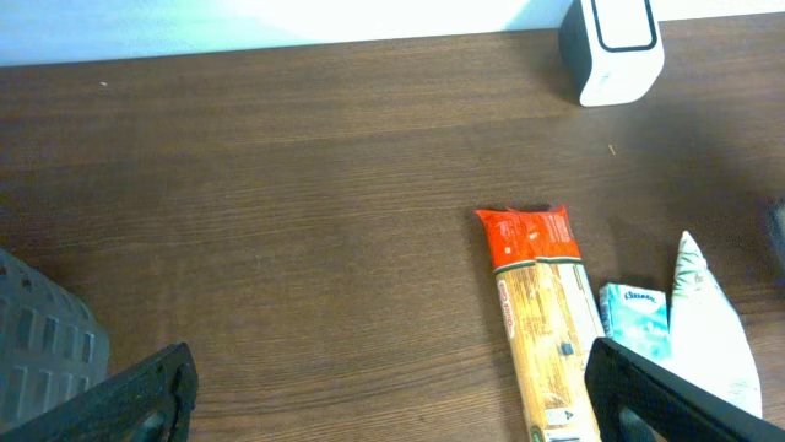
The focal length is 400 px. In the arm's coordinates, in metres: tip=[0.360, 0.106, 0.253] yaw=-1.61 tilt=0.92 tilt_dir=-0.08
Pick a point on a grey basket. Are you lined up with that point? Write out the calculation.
Grey basket: pixel (53, 337)
Where the gripper would land if lowered vertically: (376, 402)
Offset right in the picture ≈ -0.207 m
Offset up in the picture ≈ 0.033 m
Picture right, in the arm's axes = (cos(yaw), sin(yaw)) = (cos(-1.61), sin(-1.61)) = (-0.039, -0.999)
Picture up, in the arm's axes = (-sin(yaw), cos(yaw)) = (0.999, -0.039)
Move = offset right * picture right + offset up * picture up = -0.207 * (-0.039, -0.999) + 0.033 * (0.999, -0.039) = (0.041, 0.206) m
New position = tip + move = (0.360, 0.106) + (0.041, 0.206) = (0.401, 0.312) m
Length of the move = sqrt(0.041^2 + 0.206^2) = 0.210 m
Lined up (within 0.02 m)? 0.210 >= 0.02, so no
